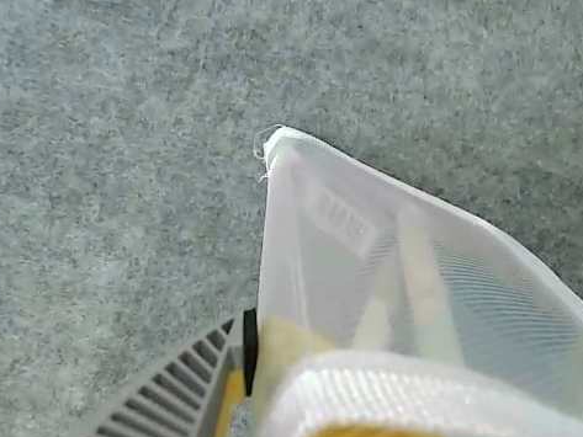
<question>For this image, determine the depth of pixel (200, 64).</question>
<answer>Approximately 27.0 cm</answer>
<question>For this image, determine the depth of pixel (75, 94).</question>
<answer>Approximately 26.4 cm</answer>
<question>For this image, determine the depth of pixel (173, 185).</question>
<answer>Approximately 26.8 cm</answer>
